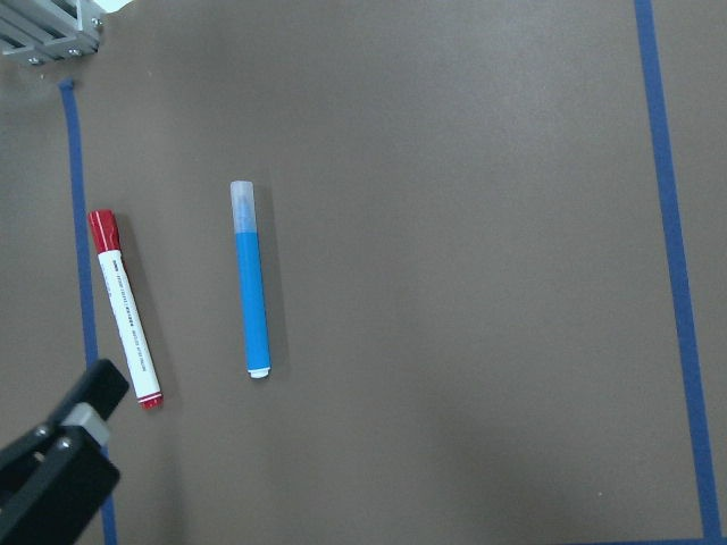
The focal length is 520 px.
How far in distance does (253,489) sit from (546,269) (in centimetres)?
24.4

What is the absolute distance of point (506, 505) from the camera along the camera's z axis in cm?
33.0

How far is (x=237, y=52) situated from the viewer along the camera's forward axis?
0.371 meters

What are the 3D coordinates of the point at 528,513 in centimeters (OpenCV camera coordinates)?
(10.3, 15.2, 32.8)

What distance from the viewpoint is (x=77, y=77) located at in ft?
1.281

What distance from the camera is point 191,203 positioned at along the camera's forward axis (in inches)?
14.69

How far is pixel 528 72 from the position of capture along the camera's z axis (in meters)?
0.338

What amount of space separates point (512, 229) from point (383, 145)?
0.102m

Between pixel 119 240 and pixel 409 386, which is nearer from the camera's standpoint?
pixel 409 386

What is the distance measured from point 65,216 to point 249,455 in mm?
223

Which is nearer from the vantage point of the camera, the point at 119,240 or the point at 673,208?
the point at 673,208

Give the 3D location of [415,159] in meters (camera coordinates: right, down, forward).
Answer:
(0.034, -0.074, 0.348)

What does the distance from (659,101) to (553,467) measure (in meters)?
0.237

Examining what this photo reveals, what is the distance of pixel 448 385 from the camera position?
339mm

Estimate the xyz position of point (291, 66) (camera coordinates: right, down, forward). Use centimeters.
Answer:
(-5.0, -14.2, 36.5)

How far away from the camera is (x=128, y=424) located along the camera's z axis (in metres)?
0.374

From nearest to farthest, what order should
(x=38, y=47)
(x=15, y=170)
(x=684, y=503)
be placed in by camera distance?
(x=684, y=503) → (x=38, y=47) → (x=15, y=170)

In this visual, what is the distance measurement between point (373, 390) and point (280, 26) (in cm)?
25.9

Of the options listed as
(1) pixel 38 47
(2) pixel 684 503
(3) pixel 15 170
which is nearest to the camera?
(2) pixel 684 503

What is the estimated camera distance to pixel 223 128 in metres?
0.371

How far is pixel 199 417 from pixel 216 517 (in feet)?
0.227

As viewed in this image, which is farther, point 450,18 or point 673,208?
point 450,18

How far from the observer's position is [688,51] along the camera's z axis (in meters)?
0.323
